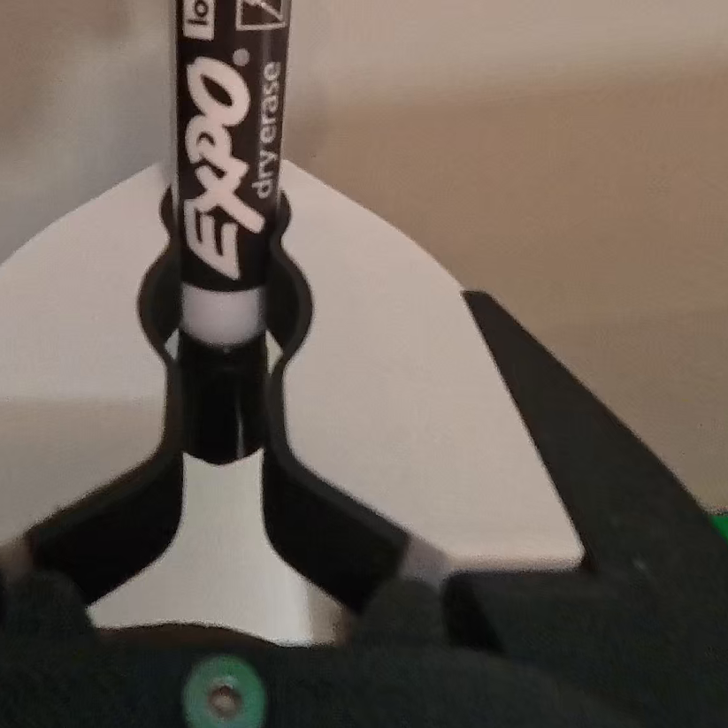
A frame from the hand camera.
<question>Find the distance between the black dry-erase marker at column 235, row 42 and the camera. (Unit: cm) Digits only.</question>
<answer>8.6</answer>
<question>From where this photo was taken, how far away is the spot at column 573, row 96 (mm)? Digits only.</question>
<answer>180</answer>
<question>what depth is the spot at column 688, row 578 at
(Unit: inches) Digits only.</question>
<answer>3.0</answer>
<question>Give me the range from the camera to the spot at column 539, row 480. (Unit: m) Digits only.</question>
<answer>0.080</answer>
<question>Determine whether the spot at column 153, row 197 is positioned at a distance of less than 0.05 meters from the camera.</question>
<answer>no</answer>
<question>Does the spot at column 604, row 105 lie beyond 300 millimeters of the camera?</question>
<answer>no</answer>
